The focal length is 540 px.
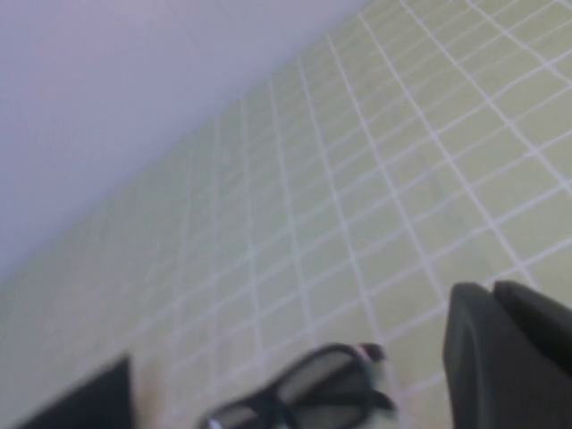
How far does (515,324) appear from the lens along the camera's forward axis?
3.51 inches

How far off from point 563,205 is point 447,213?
0.254ft

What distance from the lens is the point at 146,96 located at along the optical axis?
0.734 m

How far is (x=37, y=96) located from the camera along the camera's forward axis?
0.721 meters

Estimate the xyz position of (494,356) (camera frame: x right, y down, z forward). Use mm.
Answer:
(29, 18, 76)

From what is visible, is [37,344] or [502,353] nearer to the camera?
[502,353]

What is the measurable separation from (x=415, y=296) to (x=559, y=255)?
0.089m

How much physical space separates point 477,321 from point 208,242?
19.60 inches

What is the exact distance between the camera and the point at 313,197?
0.509 meters

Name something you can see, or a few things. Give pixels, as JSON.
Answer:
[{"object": "glasses", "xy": [304, 397]}]

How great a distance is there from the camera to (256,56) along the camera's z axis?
711 mm

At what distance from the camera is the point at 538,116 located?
399 mm

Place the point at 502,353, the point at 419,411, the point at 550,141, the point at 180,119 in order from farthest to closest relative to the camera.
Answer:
the point at 180,119, the point at 550,141, the point at 419,411, the point at 502,353

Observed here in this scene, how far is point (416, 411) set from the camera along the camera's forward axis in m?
0.307

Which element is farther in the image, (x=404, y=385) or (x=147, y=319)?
(x=147, y=319)

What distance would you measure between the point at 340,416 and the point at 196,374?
161 mm

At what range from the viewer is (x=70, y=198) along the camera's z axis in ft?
2.719

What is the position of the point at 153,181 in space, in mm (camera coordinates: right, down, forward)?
(-192, -65, 797)
